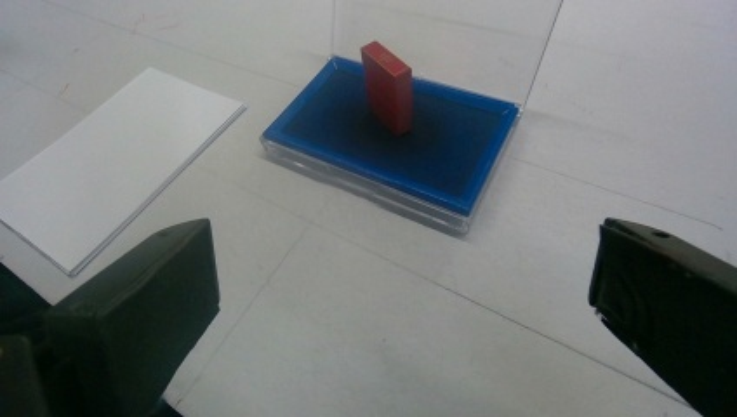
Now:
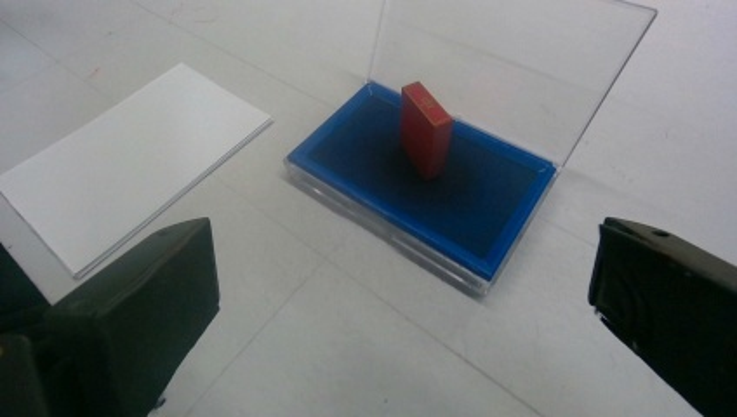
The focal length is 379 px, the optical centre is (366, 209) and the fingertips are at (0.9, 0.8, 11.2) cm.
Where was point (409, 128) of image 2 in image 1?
[373, 86]
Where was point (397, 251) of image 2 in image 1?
[379, 206]
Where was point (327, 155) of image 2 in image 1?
[301, 128]
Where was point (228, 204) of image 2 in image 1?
[212, 187]
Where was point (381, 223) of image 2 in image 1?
[361, 182]
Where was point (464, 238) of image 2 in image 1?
[440, 182]
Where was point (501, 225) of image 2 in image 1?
[473, 165]
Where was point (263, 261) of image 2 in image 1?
[252, 233]
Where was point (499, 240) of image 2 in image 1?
[472, 179]
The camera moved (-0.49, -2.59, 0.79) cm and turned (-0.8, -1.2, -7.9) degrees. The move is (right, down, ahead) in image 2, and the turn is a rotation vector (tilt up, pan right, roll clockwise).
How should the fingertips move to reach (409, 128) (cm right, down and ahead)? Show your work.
Match in image 1: (373, 86)
Lens distortion: small
Without the rotation = (373, 86) rotated by (0.8, 1.2, 7.9) degrees = (398, 83)
Disparity in y = 83 - 128 = -45 px
Pixels from centre = 83 - 209 = -126 px
Depth = (focal length * move down - pixels from centre * move ahead) / disparity = (379 * (-2.59) - (-126) * 0.79) / (-45) = (-981.61 - (-99.54)) / (-45) = -882.07 / (-45) = 19.6 cm
Right of the camera = (x - centre x) * depth / focal length = (409 - 366) * 19.6 / 379 = 2.2 cm
Down from the camera = (y - centre y) * depth / focal length = (128 - 209) * 19.6 / 379 = -4.2 cm
Offset = (right, down, depth) - fingertips = (2.2, -4.2, 19.6) - (0.9, 0.8, 11.2) = (1.3, -5.0, 8.4) cm
Would the fingertips close on that exact spot? no
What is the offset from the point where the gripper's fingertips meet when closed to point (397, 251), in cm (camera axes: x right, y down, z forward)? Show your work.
Match in image 1: (379, 206)
Lens distortion: small
Without the rotation = (379, 206) rotated by (0.8, 1.2, 7.9) degrees = (388, 203)
Disparity in y = 203 - 251 = -48 px
Pixels from centre = 203 - 209 = -6 px
Depth = (focal length * move down - pixels from centre * move ahead) / disparity = (379 * (-2.59) - (-6) * 0.79) / (-48) = (-981.61 - (-4.74)) / (-48) = -976.87 / (-48) = 20.4 cm
Right of the camera = (x - centre x) * depth / focal length = (397 - 366) * 20.4 / 379 = 1.7 cm
Down from the camera = (y - centre y) * depth / focal length = (251 - 209) * 20.4 / 379 = 2.3 cm
Offset = (right, down, depth) - fingertips = (1.7, 2.3, 20.4) - (0.9, 0.8, 11.2) = (0.8, 1.5, 9.2) cm
Would the fingertips close on that exact spot? no
